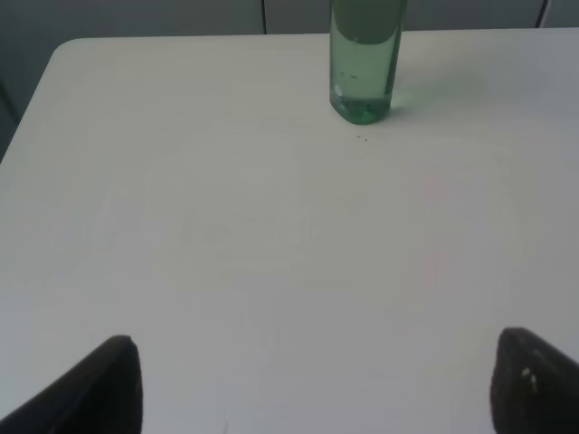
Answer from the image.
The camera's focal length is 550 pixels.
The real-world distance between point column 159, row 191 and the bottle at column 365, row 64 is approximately 9 inches.
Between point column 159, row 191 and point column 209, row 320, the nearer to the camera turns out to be point column 209, row 320.
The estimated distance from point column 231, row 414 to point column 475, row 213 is 11 inches.
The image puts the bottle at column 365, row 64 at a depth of 20 inches.
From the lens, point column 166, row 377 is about 16 inches away.
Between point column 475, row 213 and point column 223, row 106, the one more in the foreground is point column 475, row 213.
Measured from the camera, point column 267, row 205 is 20 inches away.
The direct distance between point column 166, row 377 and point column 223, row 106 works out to 12 inches.
